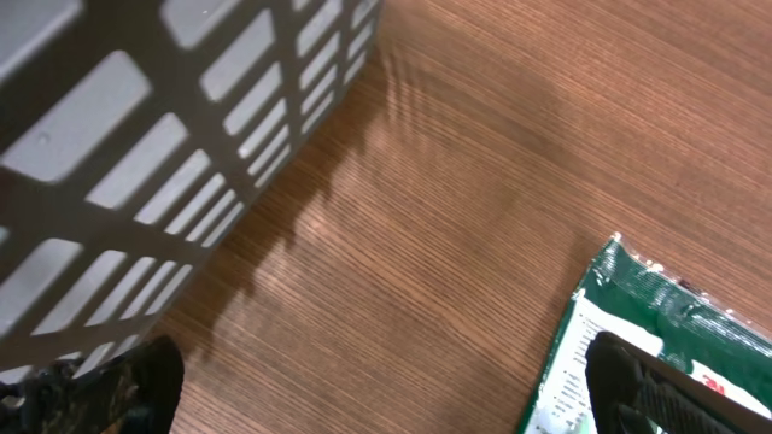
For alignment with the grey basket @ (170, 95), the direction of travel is left.
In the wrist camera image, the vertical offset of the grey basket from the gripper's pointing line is 5.8 cm up.
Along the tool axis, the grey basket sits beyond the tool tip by 1.9 cm.
